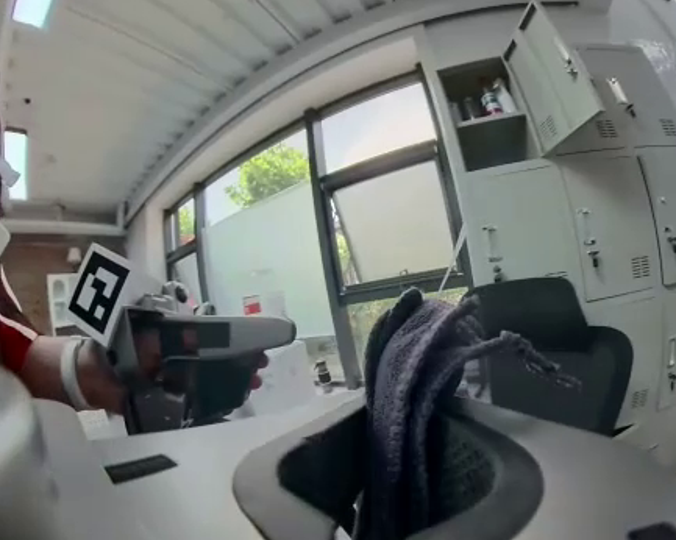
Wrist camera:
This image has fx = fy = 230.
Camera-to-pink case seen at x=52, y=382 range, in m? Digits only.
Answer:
not found
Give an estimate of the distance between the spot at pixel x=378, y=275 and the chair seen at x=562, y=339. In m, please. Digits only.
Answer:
1.36
